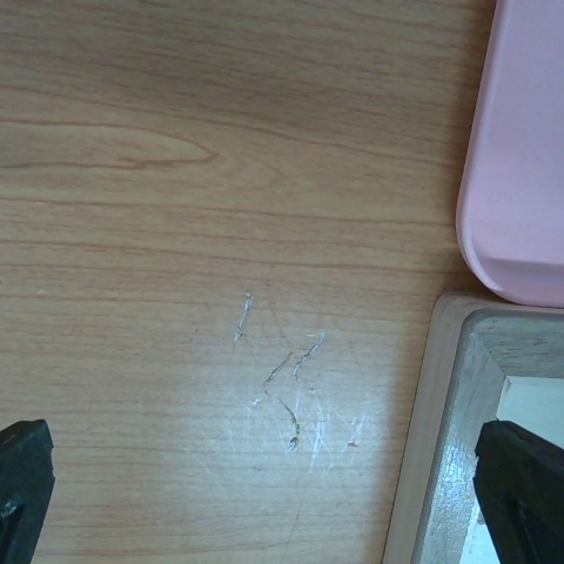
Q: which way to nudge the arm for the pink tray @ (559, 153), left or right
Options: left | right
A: right
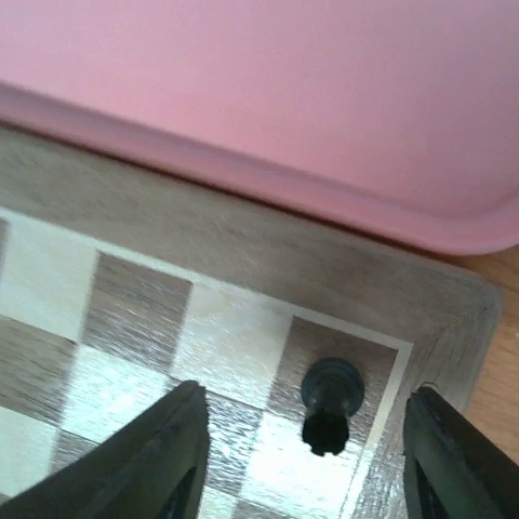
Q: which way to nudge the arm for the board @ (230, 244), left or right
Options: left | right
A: left
